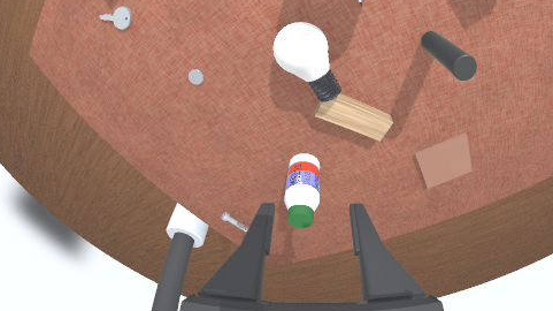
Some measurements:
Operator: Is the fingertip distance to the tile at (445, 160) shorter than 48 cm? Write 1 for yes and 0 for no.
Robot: 1
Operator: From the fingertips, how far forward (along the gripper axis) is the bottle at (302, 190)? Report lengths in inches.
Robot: 4.3 in
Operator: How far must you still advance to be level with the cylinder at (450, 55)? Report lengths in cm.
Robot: 9.6 cm
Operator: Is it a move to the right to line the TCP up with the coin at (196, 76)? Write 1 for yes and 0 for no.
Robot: 0
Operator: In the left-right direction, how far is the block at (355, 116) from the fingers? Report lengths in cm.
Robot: right: 4.7 cm
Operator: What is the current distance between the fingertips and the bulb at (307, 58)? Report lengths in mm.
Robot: 126 mm
